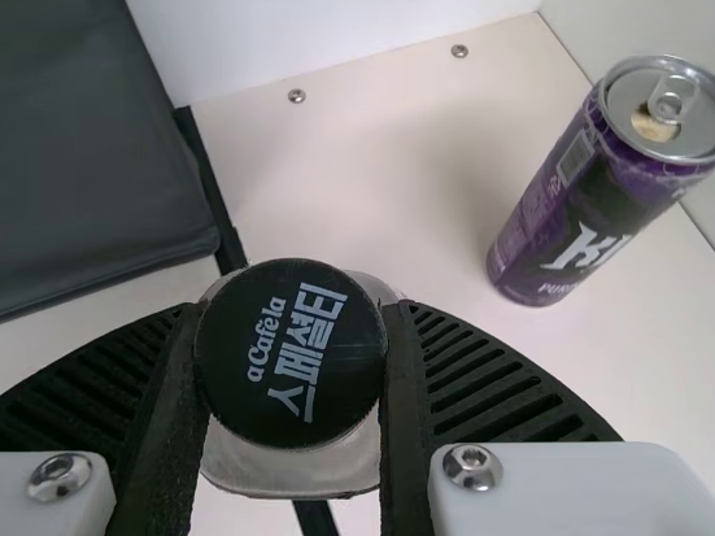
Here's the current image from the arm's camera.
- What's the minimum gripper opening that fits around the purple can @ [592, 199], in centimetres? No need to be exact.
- 5 cm
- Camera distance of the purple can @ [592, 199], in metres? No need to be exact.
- 0.22 m
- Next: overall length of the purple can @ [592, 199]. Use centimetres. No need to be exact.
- 16 cm
